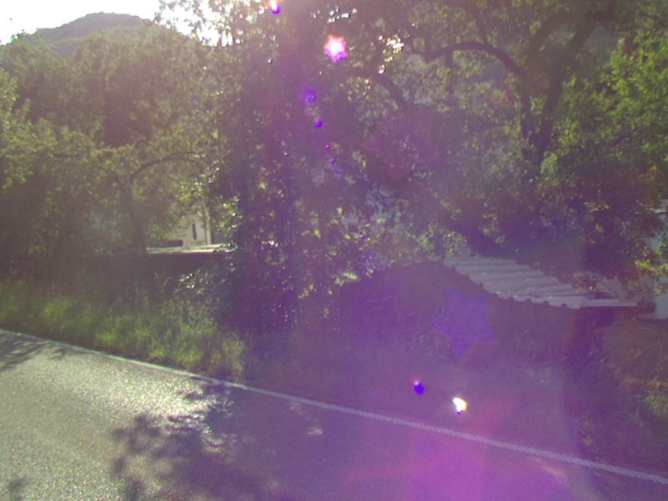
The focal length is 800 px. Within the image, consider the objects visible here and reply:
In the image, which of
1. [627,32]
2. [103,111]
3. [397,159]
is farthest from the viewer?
[103,111]

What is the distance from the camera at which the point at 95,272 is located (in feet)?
44.7

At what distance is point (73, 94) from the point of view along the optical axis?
24281 millimetres

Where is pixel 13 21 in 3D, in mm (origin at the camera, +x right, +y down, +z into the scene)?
(-9474, -6605, 23321)

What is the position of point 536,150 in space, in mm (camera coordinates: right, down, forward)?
(2994, -1438, 11705)

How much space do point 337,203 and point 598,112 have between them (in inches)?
173

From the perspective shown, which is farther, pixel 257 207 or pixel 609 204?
pixel 609 204

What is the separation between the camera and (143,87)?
72.5ft

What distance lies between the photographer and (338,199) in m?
9.31

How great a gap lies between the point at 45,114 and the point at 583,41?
16.3 meters

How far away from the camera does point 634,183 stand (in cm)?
1165

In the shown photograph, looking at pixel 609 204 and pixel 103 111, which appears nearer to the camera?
pixel 609 204

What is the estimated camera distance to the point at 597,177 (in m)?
11.1

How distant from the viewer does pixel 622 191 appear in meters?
10.5

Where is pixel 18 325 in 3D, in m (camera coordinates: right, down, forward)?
(-3.78, 0.87, 9.74)

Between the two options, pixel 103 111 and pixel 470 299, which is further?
pixel 103 111

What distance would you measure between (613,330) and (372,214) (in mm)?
2888

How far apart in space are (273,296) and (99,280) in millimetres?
6785

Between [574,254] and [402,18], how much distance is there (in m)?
3.63

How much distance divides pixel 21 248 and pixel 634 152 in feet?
38.4

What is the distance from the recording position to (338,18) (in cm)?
911

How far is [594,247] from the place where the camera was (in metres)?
9.71

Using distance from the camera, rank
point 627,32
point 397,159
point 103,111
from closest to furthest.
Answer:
point 397,159
point 627,32
point 103,111
